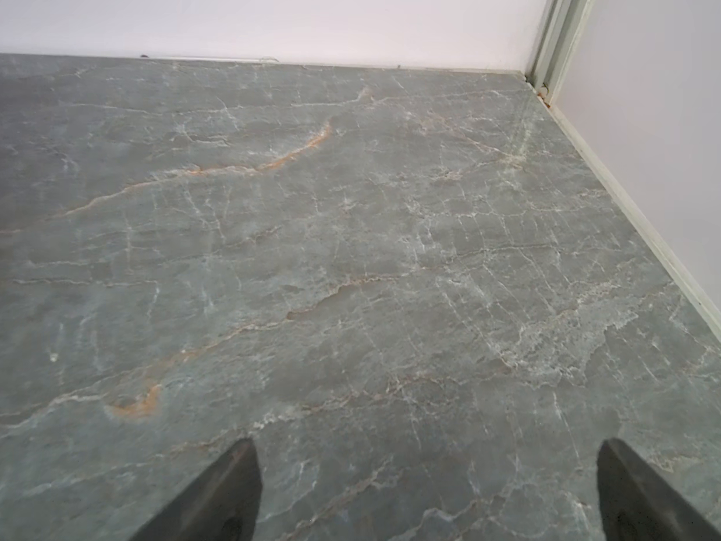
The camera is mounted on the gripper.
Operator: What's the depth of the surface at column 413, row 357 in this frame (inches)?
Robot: From the lens, the surface at column 413, row 357 is about 8.0 inches away.
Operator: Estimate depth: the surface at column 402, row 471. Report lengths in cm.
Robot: The surface at column 402, row 471 sits 17.1 centimeters from the camera.
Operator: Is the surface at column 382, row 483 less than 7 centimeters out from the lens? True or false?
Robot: False
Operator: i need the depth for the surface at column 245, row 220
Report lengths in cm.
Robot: From the viewpoint of this photo, the surface at column 245, row 220 is 26.0 centimeters away.
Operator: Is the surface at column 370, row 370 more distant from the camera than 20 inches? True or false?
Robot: False
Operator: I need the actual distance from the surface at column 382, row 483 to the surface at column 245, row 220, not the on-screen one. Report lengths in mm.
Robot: The segment joining the surface at column 382, row 483 and the surface at column 245, row 220 has a length of 165 millimeters.
